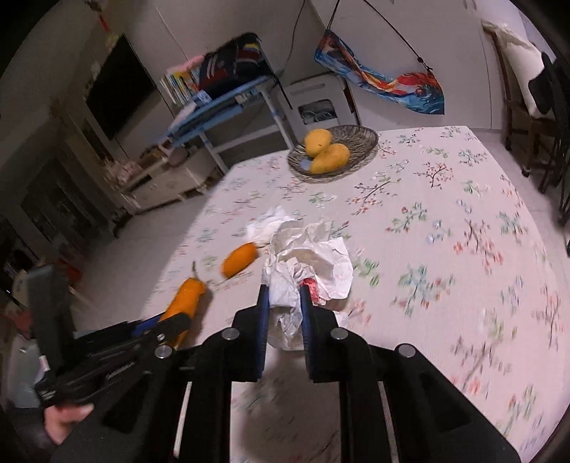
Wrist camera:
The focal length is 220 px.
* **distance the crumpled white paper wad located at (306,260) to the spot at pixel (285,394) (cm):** 11
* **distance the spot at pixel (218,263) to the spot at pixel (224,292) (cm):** 5
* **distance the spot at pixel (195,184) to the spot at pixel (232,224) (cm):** 139
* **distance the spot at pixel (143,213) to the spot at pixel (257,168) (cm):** 247
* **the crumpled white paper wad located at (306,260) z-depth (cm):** 14
